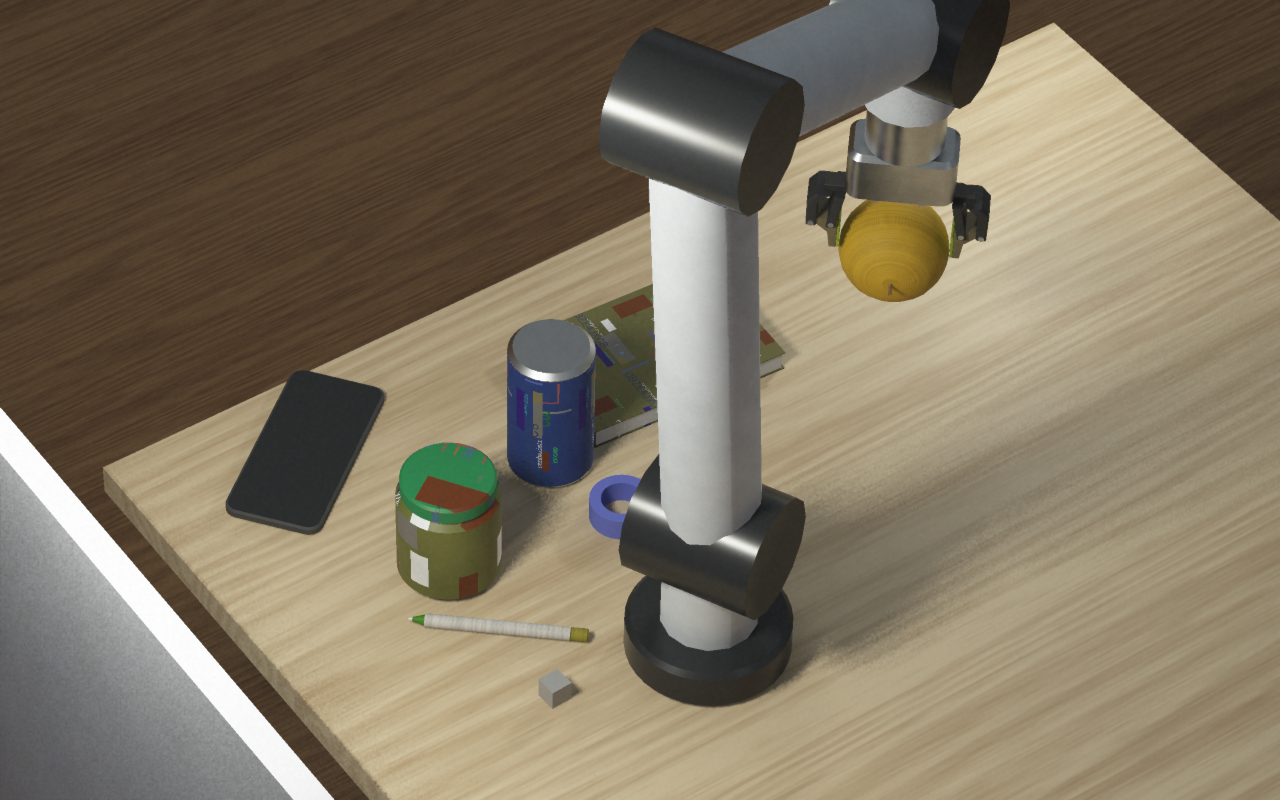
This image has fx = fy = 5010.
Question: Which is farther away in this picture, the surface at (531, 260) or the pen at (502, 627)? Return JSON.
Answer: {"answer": "surface at (531, 260)"}

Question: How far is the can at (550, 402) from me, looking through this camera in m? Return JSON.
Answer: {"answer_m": 3.73}

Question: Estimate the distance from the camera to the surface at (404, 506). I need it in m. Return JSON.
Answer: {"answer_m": 3.67}

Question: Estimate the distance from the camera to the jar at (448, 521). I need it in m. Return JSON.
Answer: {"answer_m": 3.65}

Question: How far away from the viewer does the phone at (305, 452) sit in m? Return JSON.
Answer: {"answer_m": 3.81}

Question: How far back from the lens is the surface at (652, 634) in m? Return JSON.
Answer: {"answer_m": 3.65}

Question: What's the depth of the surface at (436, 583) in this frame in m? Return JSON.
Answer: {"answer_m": 3.70}

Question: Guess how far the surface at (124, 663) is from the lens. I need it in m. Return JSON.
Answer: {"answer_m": 3.16}

